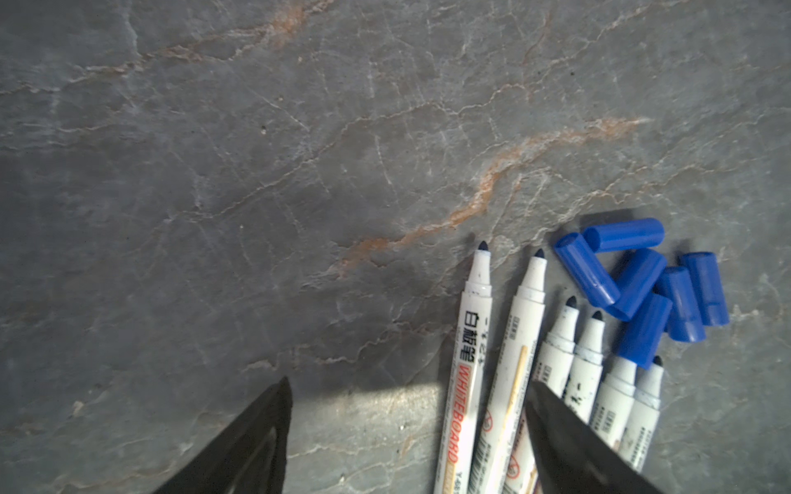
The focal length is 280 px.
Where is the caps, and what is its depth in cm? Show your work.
Location: (633, 282)
Edges: (613, 316), (654, 250)
Size in the image = √((654 − 613)² + (316 − 250)²) = 78 px
Real size ≈ 3.6 cm
Distance = focal length × real size / size in the image = 280 × 3.6 / 78 = 12.9 cm
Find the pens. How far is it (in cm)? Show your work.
Location: (471, 363)
Edges: (451, 366), (483, 371)
Size in the image = √((483 − 451)² + (371 − 366)²) = 32 px
Real size ≈ 1.5 cm
Distance = focal length × real size / size in the image = 280 × 1.5 / 32 = 13.1 cm
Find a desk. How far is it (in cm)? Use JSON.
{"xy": [214, 171], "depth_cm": 11.8}
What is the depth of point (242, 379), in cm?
12.1
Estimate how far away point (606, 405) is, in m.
0.136
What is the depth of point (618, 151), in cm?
14.4
